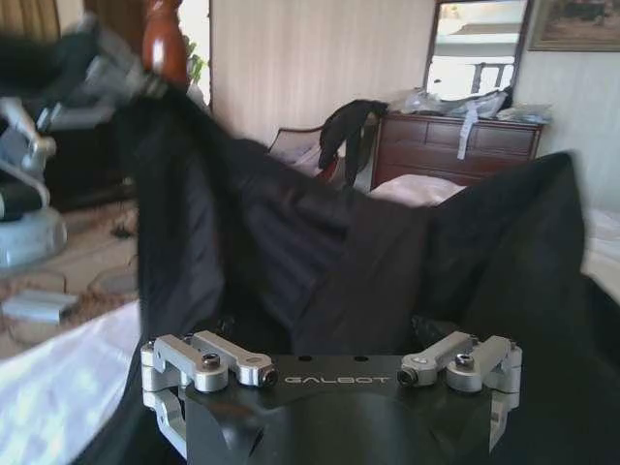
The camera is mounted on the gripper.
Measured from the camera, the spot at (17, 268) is 1.91 m away.
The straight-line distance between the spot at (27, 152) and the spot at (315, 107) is 2.50 m.
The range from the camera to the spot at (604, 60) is 2.68 m.
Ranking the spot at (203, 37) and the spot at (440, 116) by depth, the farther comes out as the spot at (203, 37).
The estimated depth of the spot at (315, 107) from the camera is 3.78 m.
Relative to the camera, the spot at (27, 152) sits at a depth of 2.09 m.
